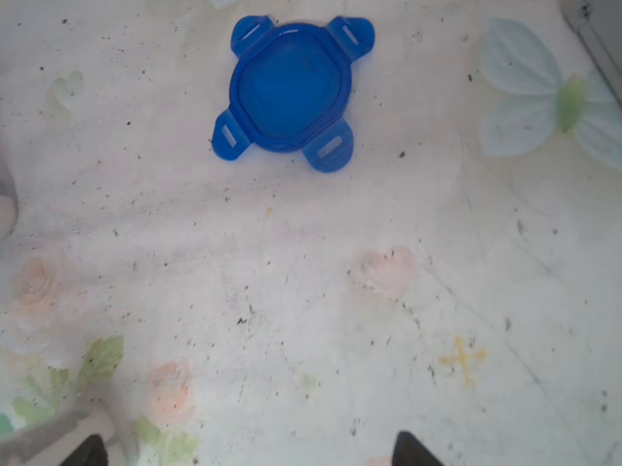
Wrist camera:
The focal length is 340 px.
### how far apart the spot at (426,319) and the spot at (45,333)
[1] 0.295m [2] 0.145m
[1] 0.295m

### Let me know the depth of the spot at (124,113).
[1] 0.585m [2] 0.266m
[2] 0.266m

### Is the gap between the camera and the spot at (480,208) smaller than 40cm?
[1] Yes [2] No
[1] Yes

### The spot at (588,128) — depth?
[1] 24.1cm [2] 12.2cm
[1] 24.1cm

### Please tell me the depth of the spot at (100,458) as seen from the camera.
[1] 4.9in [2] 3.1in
[2] 3.1in

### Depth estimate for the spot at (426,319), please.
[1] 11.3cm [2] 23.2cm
[2] 23.2cm

